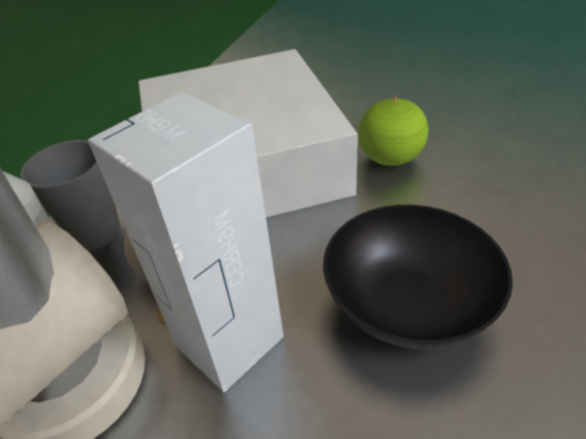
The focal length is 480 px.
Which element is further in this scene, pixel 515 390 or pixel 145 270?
pixel 515 390

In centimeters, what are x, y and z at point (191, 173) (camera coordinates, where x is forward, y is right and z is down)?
(26.1, -5.5, -2.5)

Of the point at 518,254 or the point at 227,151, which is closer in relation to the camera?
the point at 227,151

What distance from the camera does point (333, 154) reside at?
51.3 centimetres

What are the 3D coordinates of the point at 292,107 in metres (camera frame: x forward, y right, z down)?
(0.552, -0.001, -0.128)

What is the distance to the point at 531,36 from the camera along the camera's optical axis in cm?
83.2

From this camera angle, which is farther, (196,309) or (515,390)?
(515,390)

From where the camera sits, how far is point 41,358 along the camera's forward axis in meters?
0.316

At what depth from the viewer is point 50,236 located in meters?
0.341

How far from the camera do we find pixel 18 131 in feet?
8.074

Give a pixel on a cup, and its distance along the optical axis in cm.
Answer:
(77, 197), 46.9 cm

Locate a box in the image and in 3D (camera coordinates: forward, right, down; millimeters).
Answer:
(197,229), at (284, -57, 6)

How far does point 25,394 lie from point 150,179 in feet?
0.614

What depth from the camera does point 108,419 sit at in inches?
14.58

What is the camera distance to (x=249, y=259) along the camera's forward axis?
33.7 centimetres

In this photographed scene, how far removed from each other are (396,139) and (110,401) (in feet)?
1.274

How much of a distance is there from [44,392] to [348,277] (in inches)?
10.51

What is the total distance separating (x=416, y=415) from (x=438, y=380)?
36mm

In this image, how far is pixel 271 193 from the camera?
0.524 m

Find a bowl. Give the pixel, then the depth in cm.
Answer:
(417, 275), 46.4 cm
